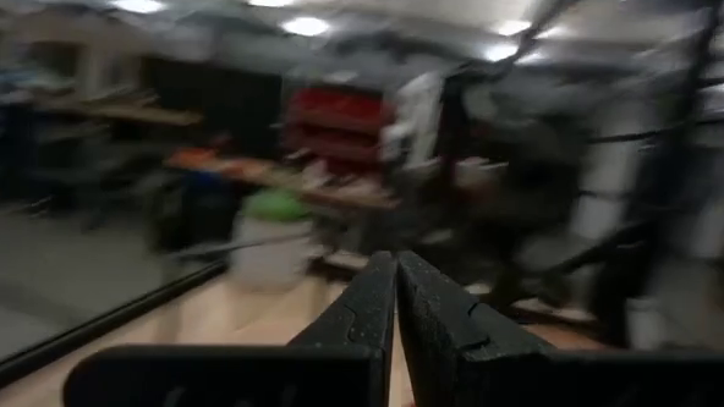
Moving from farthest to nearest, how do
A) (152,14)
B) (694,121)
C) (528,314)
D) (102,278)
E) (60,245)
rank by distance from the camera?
(152,14), (60,245), (102,278), (528,314), (694,121)

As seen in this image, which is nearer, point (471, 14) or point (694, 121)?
point (694, 121)

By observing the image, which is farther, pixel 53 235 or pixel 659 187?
pixel 53 235

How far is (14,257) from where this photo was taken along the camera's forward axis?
254.8cm

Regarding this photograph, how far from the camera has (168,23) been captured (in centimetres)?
378.9

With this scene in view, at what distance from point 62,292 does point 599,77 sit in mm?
4683

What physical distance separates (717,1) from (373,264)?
32.30 inches

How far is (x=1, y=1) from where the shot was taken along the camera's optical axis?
138.48 inches

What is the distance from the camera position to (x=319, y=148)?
3554mm

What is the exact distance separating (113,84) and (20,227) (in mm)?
1495

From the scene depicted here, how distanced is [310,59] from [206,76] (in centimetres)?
102.5

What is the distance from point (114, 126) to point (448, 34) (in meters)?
3.357

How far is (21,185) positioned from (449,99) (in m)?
4.207

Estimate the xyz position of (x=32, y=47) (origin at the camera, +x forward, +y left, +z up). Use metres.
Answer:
(3.580, 2.986, 1.418)

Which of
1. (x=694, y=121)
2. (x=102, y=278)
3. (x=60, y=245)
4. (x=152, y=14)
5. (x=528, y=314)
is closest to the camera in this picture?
(x=694, y=121)

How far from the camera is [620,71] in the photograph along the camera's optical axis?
3.810 metres

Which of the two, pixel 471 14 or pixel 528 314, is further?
pixel 471 14

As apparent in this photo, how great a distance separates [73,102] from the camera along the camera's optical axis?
3569mm

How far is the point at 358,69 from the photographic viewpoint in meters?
4.081

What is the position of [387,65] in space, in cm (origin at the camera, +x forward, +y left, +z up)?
(407.4, -26.0, 142.2)

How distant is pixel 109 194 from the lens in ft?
12.247

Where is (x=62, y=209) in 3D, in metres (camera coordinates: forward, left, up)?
(3.575, 2.709, -0.056)

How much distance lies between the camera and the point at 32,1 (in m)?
3.573
